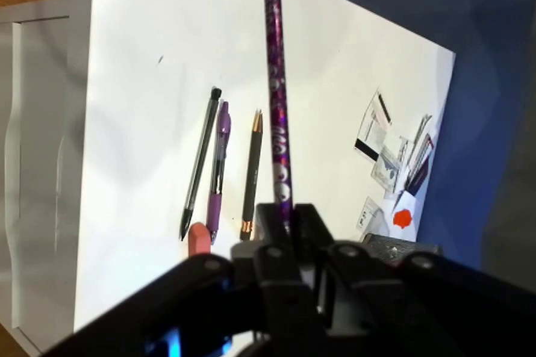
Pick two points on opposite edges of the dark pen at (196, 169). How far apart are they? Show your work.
Physical span ≈ 14.6 cm
Endpoints: (180, 239), (217, 87)
Span in the image = √((217 - 180)² + (239 - 87)²) = 156 px
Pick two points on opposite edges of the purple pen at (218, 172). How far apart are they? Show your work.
Physical span ≈ 13.6 cm
Endpoints: (211, 239), (226, 102)
Span in the image = √((226 - 211)² + (239 - 102)²) = 138 px
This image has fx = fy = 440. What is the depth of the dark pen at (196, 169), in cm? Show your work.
Distance from the camera = focal length × physical span / span in the image = 440 × 14.6 / 156 = 41.2 cm
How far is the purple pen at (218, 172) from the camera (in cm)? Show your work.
Distance from the camera = focal length × physical span / span in the image = 440 × 13.6 / 138 = 43.4 cm
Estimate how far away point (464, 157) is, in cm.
85.1
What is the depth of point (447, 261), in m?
0.121
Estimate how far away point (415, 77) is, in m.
0.718
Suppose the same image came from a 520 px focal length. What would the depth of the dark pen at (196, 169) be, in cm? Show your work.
Distance from the camera = focal length × physical span / span in the image = 520 × 14.6 / 156 = 48.7 cm
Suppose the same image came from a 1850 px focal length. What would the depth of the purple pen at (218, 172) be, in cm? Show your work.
Distance from the camera = focal length × physical span / span in the image = 1850 × 13.6 / 138 = 182.3 cm
